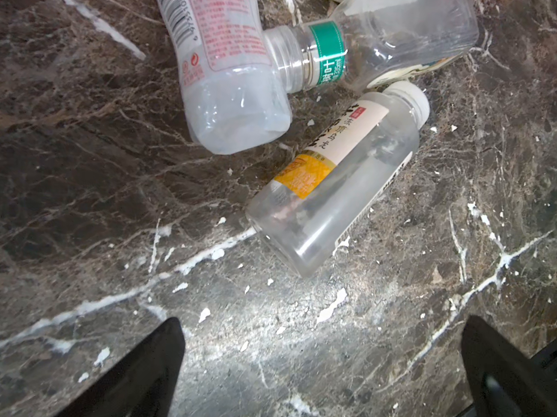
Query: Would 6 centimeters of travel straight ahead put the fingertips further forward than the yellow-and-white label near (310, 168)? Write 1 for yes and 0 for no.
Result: 0
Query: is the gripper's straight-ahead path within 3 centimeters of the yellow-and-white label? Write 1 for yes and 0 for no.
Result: 1
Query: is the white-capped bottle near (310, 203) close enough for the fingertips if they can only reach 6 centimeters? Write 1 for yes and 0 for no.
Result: 0
